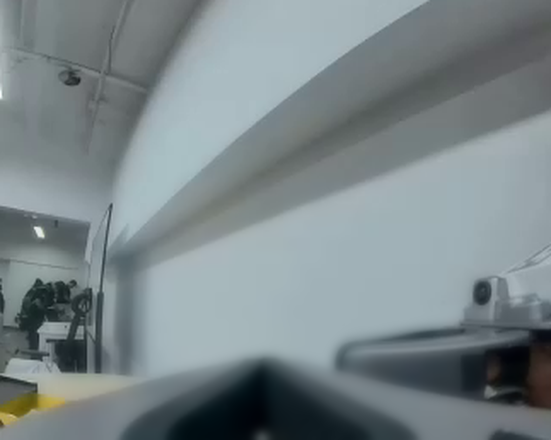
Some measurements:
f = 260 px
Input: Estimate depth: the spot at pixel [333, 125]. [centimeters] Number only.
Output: 59.2
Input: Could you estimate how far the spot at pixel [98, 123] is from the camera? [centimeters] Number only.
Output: 254.9
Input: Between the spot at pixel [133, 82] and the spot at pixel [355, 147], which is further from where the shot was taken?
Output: spot at pixel [133, 82]
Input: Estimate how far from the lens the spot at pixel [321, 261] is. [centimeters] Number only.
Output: 57.2
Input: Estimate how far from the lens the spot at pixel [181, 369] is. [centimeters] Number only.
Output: 96.5
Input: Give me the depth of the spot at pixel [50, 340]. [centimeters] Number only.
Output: 196.9
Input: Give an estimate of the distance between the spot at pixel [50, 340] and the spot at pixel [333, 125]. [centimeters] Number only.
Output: 321.1
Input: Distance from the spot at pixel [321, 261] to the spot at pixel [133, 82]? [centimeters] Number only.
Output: 250.1
